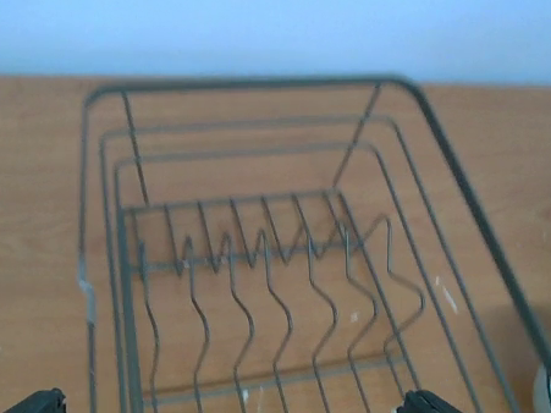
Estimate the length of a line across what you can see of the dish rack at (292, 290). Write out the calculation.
Actual size ~ 29.7 cm
Edges: (88, 316), (524, 300)
Size in the image = sqrt((524 - 88)**2 + (316 - 300)**2) = 436 px
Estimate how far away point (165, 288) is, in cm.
38.9
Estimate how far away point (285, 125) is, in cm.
50.0
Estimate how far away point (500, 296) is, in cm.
42.7
